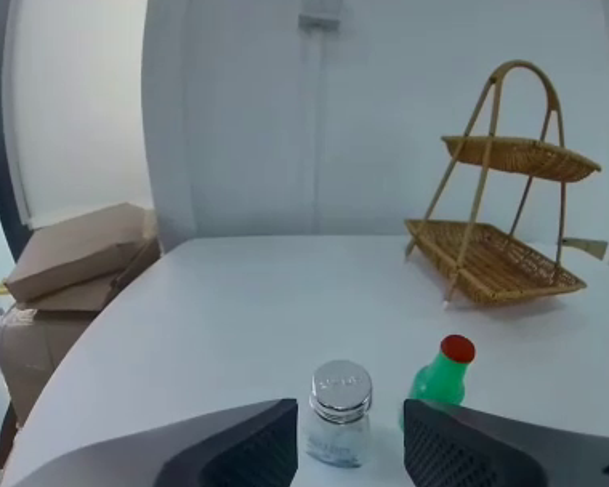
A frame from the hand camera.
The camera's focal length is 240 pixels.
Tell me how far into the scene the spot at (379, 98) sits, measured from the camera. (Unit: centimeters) 51.2 centimeters.
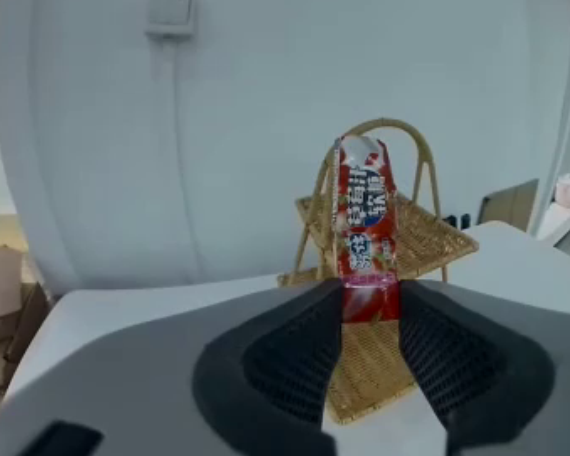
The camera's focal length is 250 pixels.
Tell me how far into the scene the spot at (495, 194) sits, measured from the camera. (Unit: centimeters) 84.7 centimeters.
